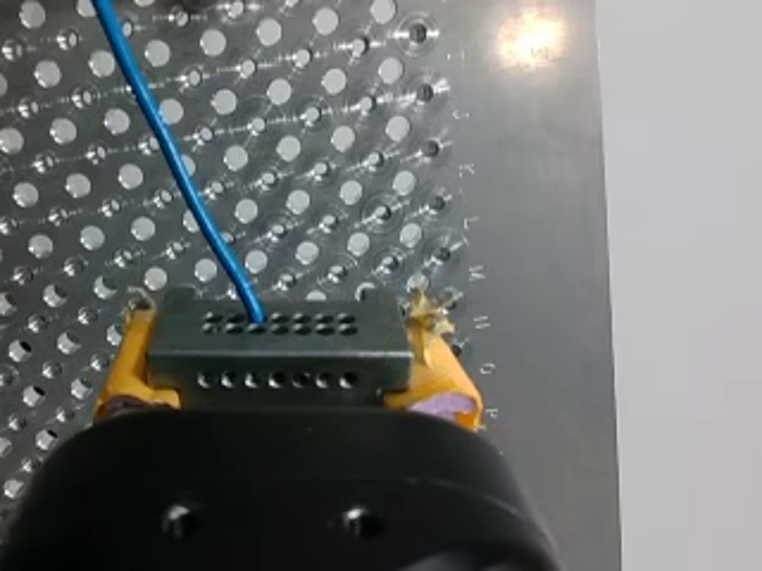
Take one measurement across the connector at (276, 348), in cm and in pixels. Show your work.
Real size ≈ 4.5 cm
Edge pixels: (148, 347), (410, 351)
Size in pixels = sqrt((410 - 148)^2 + (351 - 347)^2) = 262 px
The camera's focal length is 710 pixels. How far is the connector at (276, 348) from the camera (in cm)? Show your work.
Depth = focal length * real size / size in pixels = 710 * 4.5 / 262 = 12.2 cm
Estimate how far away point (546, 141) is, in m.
0.267
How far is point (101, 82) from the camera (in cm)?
26.1
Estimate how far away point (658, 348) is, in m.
0.298
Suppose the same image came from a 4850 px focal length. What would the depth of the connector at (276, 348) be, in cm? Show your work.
Depth = focal length * real size / size in pixels = 4850 * 4.5 / 262 = 83.3 cm
